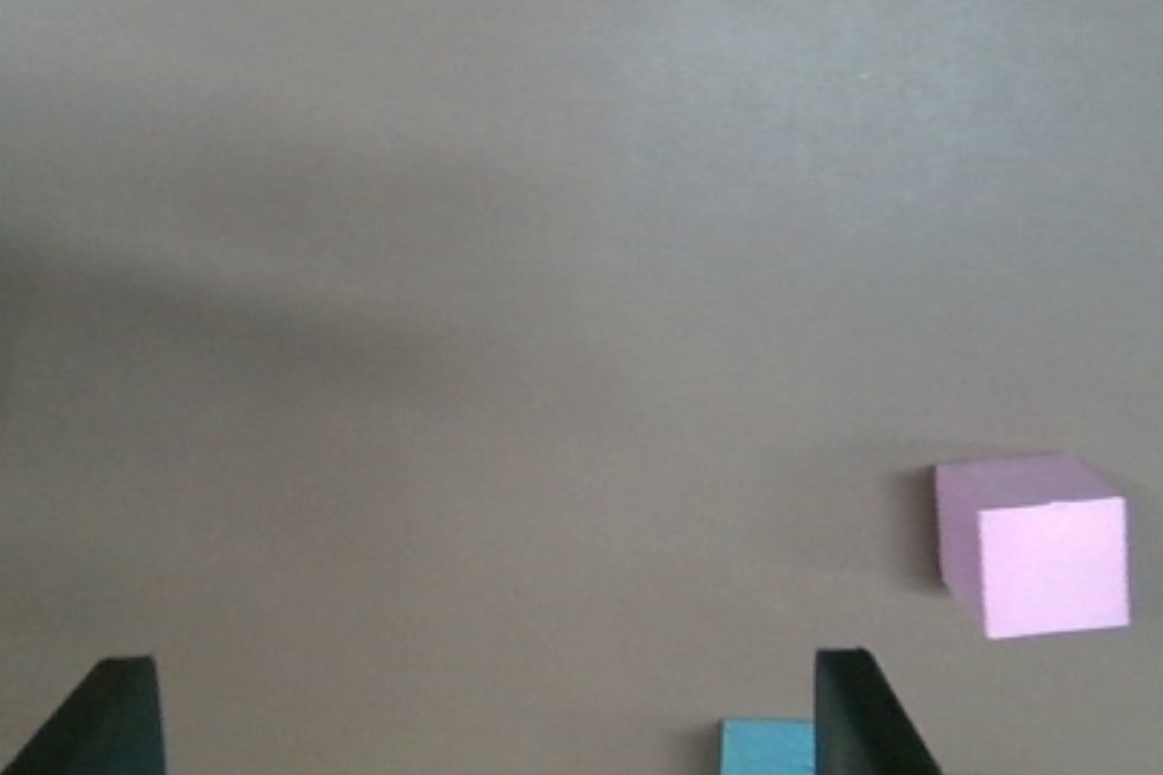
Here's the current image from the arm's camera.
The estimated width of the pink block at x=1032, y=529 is 3 inches.
